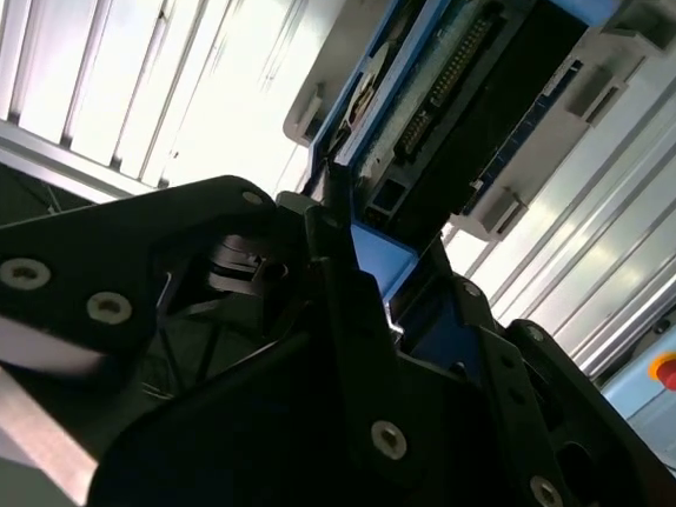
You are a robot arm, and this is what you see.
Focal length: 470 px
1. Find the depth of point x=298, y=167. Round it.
The depth is 0.38 m.
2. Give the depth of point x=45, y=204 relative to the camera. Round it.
I'd say 1.30 m.
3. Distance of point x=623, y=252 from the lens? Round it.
About 0.43 m from the camera.
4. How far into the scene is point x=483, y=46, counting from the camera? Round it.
The camera is 0.11 m from point x=483, y=46.
